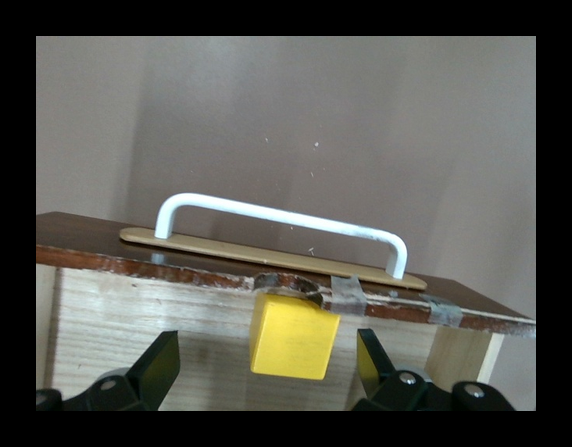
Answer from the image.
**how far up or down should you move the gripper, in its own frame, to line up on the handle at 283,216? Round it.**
6 cm up

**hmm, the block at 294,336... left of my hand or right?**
right

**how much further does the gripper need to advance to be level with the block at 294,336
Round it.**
around 2 cm

